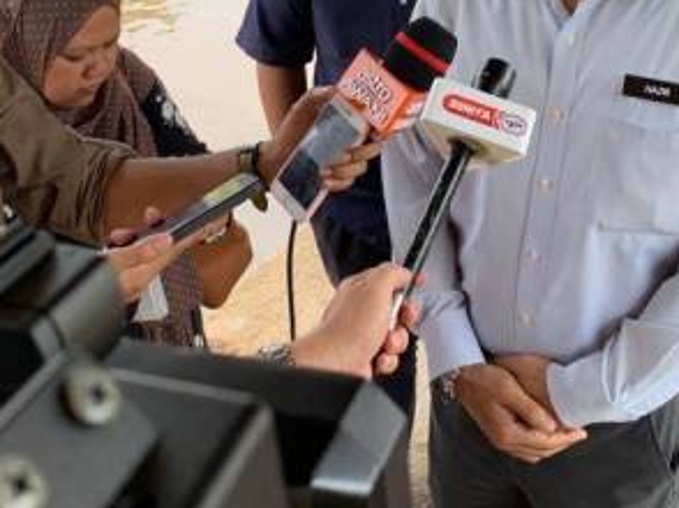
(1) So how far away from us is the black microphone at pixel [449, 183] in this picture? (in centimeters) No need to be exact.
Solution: about 95 cm
